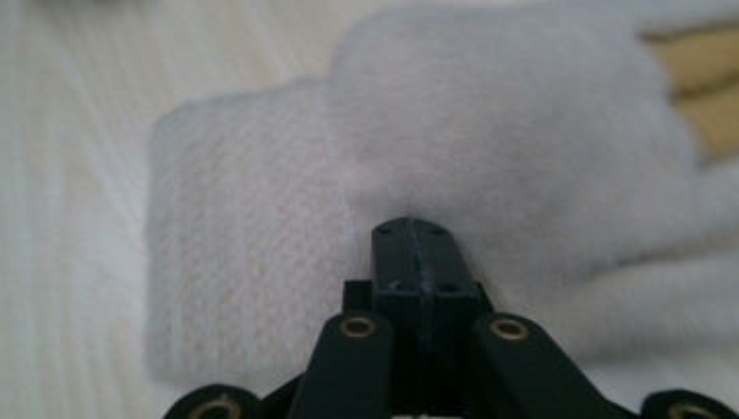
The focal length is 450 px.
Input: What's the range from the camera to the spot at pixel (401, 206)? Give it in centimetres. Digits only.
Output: 10.6
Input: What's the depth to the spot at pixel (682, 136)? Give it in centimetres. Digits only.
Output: 10.6
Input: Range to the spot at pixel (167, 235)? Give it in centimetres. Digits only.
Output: 12.6
